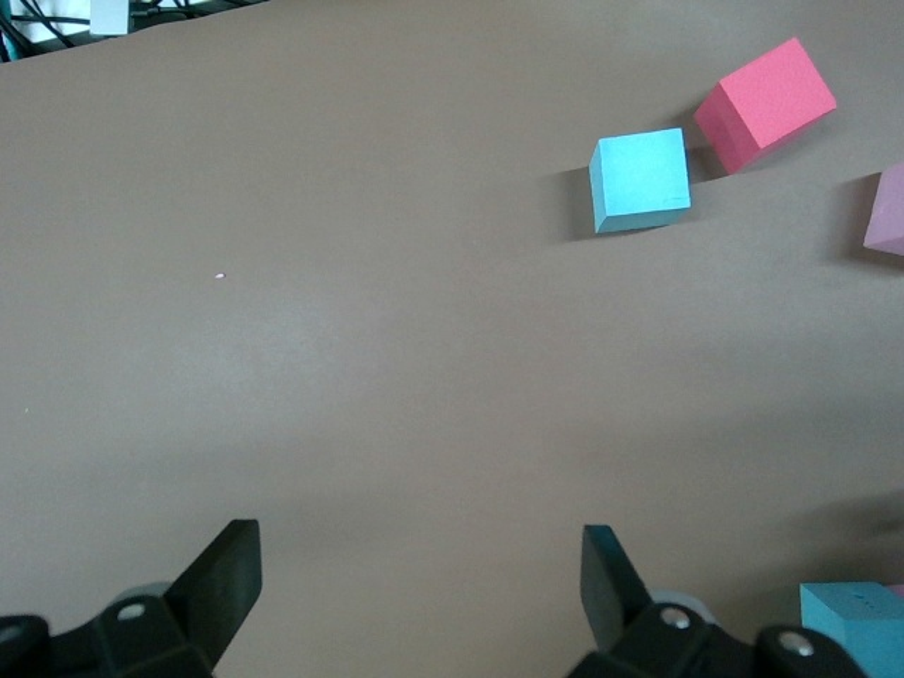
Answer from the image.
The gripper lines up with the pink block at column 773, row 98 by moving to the right.
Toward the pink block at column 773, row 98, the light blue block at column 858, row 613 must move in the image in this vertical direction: up.
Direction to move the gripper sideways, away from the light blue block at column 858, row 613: left.
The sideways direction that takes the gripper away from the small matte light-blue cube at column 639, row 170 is left.
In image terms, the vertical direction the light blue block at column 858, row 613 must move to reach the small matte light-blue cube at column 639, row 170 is up.
